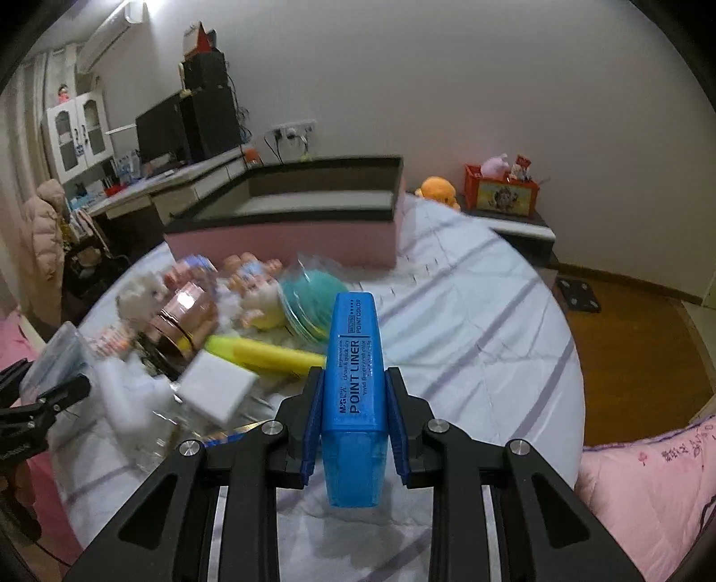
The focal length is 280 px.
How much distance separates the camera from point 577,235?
1155 millimetres

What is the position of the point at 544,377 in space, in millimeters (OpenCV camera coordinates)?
(127, 46, 146)

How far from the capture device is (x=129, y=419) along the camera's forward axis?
0.11 meters

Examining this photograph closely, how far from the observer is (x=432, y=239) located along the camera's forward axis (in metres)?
0.28

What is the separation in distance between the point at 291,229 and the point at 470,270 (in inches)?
6.69

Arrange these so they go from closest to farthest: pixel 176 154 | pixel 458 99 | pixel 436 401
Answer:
pixel 436 401 → pixel 458 99 → pixel 176 154

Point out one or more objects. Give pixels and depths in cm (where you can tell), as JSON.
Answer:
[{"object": "copper cylinder", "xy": [183, 318], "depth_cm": 18.1}, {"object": "striped white cover", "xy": [469, 339], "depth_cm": 17.9}, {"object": "yellow highlighter", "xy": [263, 354], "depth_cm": 16.4}, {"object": "pink open box", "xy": [286, 232], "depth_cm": 24.9}, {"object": "white charger", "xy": [215, 394], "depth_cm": 14.4}, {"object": "clear case", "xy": [313, 299]}]

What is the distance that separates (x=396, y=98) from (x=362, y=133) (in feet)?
0.80

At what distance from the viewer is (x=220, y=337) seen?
0.18 metres

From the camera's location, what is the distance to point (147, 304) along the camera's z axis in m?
0.21

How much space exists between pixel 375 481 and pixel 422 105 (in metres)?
1.37

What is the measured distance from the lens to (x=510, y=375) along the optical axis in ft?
0.50

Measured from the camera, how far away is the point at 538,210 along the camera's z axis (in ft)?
3.80

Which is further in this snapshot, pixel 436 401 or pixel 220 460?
pixel 436 401

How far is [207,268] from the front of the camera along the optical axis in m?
0.23

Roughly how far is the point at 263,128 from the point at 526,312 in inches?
60.07

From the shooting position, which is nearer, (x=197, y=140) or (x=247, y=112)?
(x=197, y=140)

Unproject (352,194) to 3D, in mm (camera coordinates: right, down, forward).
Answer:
(1, -174, 405)
